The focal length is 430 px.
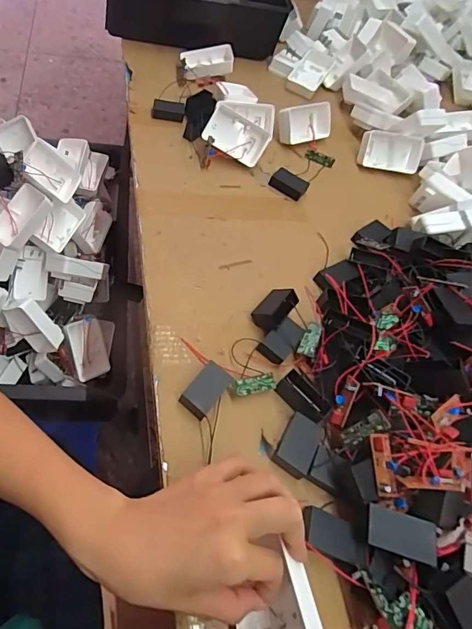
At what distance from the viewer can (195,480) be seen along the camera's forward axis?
33.9 centimetres

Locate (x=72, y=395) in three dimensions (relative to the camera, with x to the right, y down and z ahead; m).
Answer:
(-0.242, 0.114, 0.619)

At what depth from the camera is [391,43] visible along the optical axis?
2.950 feet

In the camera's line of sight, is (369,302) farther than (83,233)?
No

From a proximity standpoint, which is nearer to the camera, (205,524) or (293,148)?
(205,524)

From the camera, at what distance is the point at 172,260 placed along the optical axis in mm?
505

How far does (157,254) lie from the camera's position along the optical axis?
50.2 centimetres

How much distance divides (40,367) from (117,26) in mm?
609

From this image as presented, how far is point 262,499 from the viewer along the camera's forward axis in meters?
0.324

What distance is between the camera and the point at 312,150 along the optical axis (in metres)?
0.675

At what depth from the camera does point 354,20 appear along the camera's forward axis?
35.15 inches

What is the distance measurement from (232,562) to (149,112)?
58.6cm

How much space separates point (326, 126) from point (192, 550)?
0.628 m

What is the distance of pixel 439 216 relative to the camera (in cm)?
59.2

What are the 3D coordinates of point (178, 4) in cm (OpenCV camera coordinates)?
(-9.7, -53.8, 66.6)

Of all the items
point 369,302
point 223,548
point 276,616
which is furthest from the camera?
point 369,302

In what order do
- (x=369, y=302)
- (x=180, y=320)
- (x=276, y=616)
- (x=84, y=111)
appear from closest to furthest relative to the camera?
(x=276, y=616) → (x=180, y=320) → (x=369, y=302) → (x=84, y=111)

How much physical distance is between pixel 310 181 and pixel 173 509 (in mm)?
485

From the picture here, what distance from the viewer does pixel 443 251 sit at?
0.547 meters

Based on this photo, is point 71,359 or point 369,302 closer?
point 369,302

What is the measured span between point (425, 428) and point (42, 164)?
1.840 ft

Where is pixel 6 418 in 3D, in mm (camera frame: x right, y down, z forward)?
(-193, 85, 348)

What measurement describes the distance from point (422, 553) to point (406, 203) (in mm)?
471
